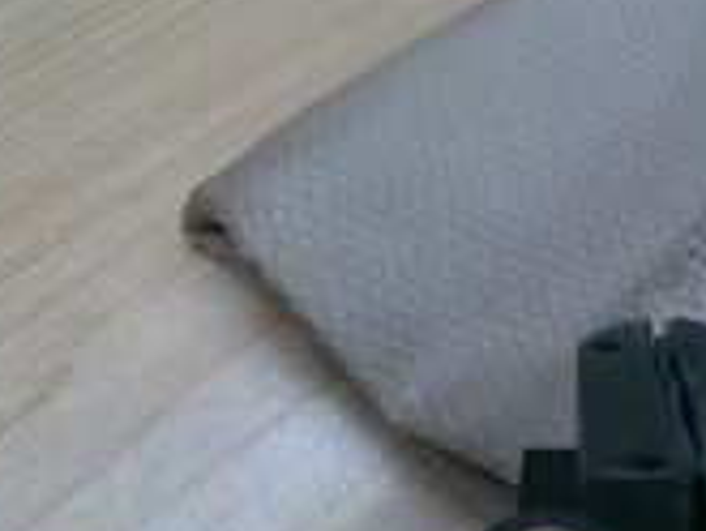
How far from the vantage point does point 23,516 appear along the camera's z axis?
0.14m

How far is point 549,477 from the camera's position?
8.6 centimetres

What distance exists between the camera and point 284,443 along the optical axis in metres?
0.14

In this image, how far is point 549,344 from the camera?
13.0cm

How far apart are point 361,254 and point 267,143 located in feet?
0.09

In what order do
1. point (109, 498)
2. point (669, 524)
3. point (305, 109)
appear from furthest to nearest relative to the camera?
point (305, 109)
point (109, 498)
point (669, 524)

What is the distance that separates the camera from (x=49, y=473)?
143mm

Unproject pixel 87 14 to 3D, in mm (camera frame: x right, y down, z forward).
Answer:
(-48, -46, 195)

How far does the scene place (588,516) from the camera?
75 mm

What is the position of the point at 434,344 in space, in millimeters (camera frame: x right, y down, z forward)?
(12, 11, 134)

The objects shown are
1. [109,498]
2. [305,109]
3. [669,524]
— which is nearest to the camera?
[669,524]

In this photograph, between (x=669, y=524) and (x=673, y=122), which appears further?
(x=673, y=122)

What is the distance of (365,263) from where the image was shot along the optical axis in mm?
148

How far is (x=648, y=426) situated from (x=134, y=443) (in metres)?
0.09

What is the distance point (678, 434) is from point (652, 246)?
0.219 ft

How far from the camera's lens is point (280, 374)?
0.487ft

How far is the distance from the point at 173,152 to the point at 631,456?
11.7 centimetres

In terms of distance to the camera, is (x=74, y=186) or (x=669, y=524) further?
(x=74, y=186)

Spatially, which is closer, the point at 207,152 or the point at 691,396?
the point at 691,396

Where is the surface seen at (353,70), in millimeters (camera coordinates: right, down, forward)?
(1, -36, 184)

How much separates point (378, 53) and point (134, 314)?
6.9cm

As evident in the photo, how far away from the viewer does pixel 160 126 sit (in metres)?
0.18
